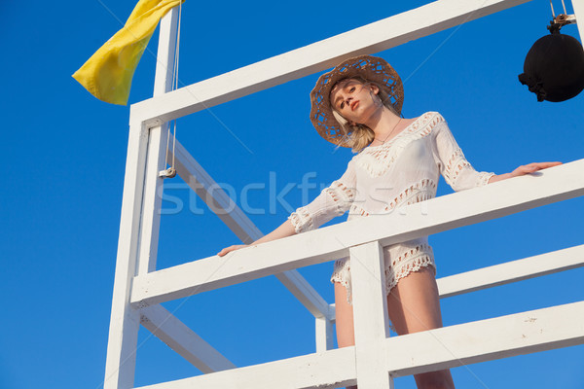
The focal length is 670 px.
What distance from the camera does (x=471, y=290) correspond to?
3.76 metres

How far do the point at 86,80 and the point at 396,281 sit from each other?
187 centimetres

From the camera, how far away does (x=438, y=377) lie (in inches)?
84.5

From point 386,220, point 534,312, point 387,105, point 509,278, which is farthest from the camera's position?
point 509,278

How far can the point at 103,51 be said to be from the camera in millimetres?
3285

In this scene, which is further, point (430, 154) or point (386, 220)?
point (430, 154)

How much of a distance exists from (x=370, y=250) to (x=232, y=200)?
159 centimetres

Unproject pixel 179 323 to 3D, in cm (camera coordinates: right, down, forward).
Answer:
(-44, 50, 261)

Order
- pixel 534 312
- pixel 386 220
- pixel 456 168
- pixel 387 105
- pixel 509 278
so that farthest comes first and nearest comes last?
pixel 509 278 → pixel 387 105 → pixel 456 168 → pixel 386 220 → pixel 534 312

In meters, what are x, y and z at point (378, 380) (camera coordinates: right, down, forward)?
(0.23, 0.50, 1.79)

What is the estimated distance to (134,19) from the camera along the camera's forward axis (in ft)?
11.0

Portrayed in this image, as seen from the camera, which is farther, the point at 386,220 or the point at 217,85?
the point at 217,85

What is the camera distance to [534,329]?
5.48ft

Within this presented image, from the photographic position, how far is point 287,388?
187 centimetres

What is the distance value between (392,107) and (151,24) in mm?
1280

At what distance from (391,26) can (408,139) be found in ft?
1.42

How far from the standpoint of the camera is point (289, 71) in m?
2.61

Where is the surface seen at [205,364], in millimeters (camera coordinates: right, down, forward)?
(-352, 695, 2725)

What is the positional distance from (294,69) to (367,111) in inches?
16.9

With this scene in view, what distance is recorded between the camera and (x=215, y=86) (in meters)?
2.74

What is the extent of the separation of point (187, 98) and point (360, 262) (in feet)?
3.76

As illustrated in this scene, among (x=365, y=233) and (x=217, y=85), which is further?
(x=217, y=85)

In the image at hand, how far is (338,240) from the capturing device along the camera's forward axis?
209 centimetres
